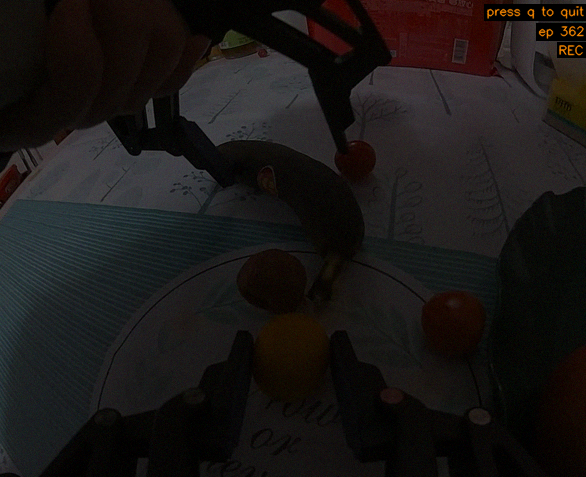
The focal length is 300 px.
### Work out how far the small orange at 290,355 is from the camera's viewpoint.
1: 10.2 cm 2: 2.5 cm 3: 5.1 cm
1

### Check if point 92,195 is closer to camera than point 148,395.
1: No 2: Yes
1

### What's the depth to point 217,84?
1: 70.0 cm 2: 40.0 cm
2

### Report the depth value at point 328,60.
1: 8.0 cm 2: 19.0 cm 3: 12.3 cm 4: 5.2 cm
3

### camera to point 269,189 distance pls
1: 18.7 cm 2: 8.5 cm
1

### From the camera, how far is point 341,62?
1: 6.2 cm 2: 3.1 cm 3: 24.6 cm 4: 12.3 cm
4

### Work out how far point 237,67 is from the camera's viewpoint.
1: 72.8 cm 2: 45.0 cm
2

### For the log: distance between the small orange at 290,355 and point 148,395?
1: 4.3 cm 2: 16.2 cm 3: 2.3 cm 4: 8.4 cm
4

